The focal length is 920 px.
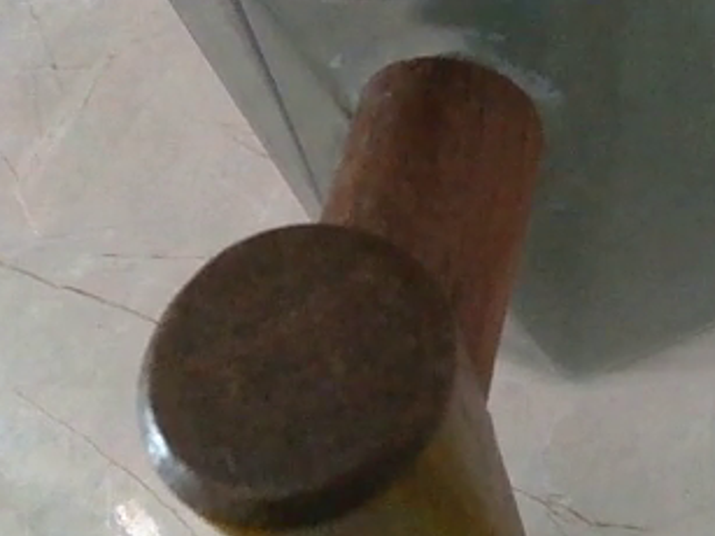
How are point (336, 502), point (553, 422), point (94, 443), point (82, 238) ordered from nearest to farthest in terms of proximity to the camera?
point (336, 502) → point (553, 422) → point (94, 443) → point (82, 238)

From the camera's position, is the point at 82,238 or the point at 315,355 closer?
the point at 315,355

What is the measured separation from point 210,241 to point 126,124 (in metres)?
0.04

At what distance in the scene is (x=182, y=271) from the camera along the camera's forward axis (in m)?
0.17

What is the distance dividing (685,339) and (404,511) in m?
0.10

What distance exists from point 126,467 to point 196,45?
0.09 meters

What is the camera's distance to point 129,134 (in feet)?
0.63

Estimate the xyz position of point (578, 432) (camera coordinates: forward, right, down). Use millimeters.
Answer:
(136, 33, 25)

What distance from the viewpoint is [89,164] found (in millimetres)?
192

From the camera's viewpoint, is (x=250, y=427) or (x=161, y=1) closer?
(x=250, y=427)

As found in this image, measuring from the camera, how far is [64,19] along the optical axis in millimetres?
213

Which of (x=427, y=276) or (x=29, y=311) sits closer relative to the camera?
(x=427, y=276)

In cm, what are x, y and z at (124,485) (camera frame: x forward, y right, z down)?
(15.8, -4.0, 3.7)

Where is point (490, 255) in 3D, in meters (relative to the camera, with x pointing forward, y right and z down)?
(0.066, 0.010, -0.001)

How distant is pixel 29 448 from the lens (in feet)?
0.55

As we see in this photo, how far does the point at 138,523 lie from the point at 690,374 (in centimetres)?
9.3

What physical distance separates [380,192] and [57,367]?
0.12 metres

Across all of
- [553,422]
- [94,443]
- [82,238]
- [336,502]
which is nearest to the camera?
[336,502]

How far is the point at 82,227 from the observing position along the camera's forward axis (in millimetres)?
185

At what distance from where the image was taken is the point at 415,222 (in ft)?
0.21

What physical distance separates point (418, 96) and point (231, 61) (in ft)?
0.39

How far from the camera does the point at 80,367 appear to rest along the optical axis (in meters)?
0.17

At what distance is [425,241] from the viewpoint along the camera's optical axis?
0.06 meters
